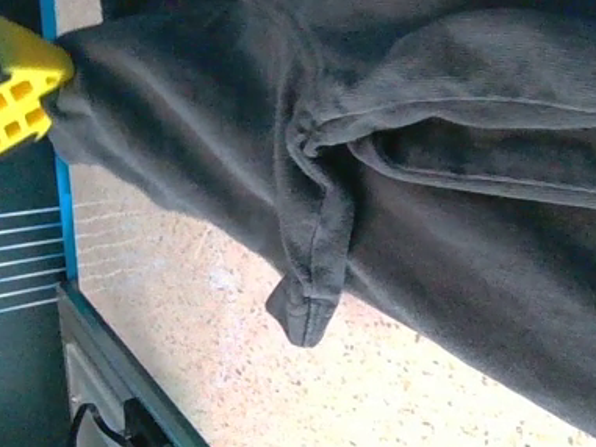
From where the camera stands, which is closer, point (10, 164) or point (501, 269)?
point (501, 269)

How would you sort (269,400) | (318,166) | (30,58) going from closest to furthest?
(318,166)
(30,58)
(269,400)

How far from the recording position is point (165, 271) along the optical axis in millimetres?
454

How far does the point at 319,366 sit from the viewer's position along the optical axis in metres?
0.31

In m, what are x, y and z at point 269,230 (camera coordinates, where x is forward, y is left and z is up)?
(0.301, 0.013, -0.004)

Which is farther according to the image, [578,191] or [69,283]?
[69,283]

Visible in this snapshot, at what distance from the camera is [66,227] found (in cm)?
70.1

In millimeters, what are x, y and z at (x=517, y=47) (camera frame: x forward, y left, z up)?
(158, -58, 47)

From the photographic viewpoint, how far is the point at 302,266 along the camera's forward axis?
260 millimetres

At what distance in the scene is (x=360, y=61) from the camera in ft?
0.68

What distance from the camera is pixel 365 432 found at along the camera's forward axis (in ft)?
0.93

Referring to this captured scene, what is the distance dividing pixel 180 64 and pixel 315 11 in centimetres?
9.0

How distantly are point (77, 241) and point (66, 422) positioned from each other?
11.76 inches

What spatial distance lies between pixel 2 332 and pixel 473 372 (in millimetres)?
627

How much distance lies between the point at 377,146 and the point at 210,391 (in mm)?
273

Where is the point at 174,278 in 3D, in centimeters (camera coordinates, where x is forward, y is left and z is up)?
(44.3, 8.6, -4.0)

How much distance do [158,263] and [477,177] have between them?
32.4 centimetres

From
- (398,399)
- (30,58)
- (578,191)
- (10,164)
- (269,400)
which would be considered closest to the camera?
(578,191)

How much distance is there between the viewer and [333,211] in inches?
9.29

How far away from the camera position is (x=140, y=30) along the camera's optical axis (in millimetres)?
321

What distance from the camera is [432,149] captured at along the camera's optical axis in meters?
0.20

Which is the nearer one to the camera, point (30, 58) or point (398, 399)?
point (398, 399)

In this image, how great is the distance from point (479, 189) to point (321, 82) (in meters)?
0.07
